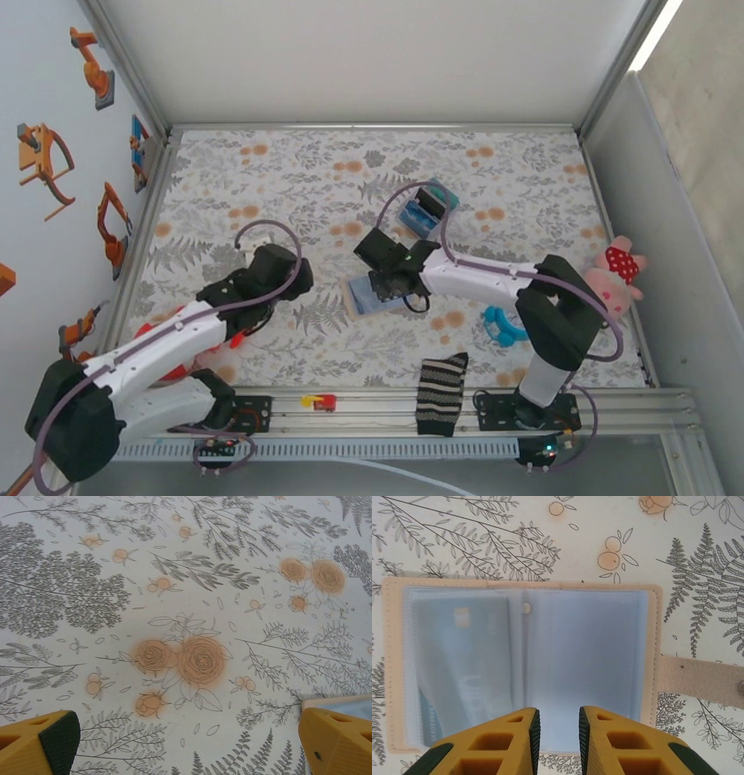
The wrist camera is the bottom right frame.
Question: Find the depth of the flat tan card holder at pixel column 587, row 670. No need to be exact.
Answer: 14 cm

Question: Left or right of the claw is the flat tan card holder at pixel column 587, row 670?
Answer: right

